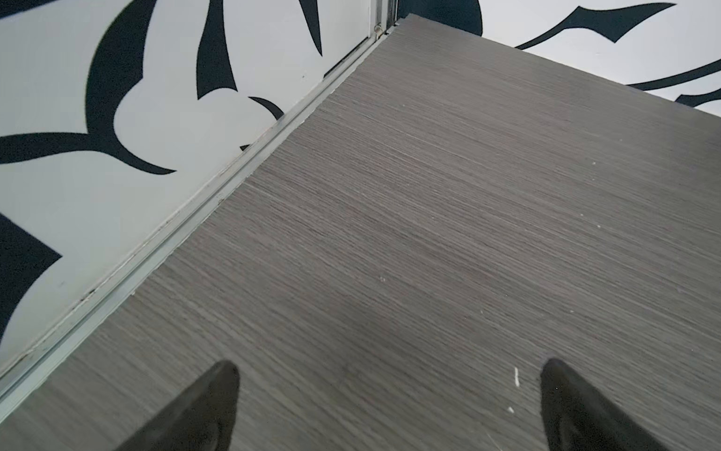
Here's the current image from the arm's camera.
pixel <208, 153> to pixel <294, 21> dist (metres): 0.168
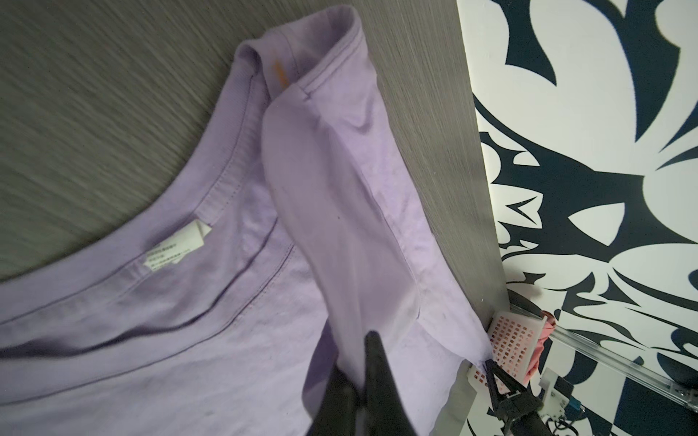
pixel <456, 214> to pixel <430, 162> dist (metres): 0.120
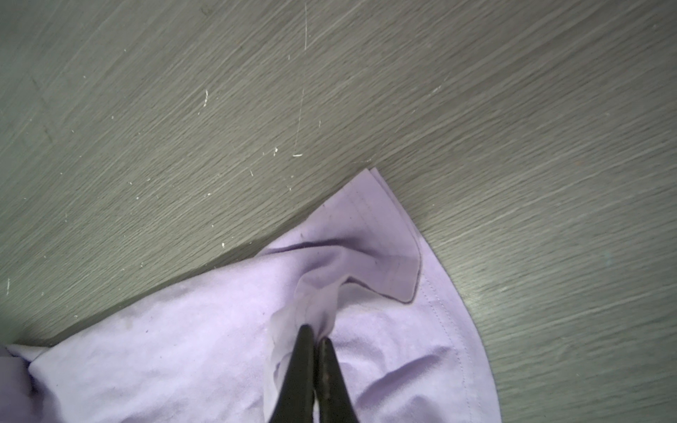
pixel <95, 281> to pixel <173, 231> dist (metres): 0.117
